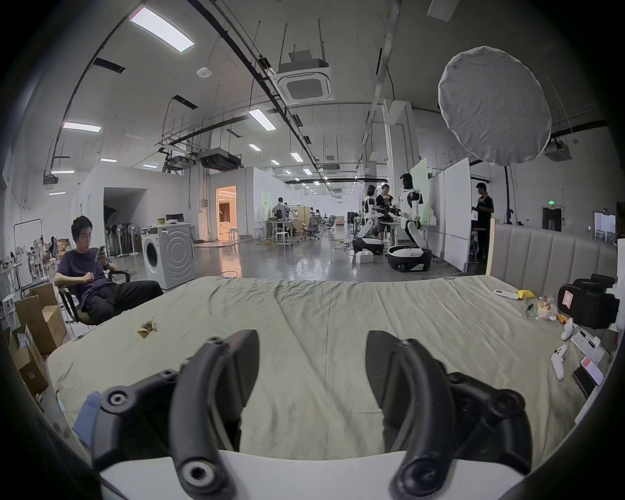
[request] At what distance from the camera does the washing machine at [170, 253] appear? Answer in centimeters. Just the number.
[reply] 196.9
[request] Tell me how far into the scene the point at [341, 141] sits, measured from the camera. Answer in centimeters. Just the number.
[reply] 689.3
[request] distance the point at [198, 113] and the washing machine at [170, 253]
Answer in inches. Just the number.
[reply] 209.8
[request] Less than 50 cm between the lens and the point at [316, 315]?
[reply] Nope
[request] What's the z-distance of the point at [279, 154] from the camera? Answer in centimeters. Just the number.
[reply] 758.0
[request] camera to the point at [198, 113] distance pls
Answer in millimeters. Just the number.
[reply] 4164
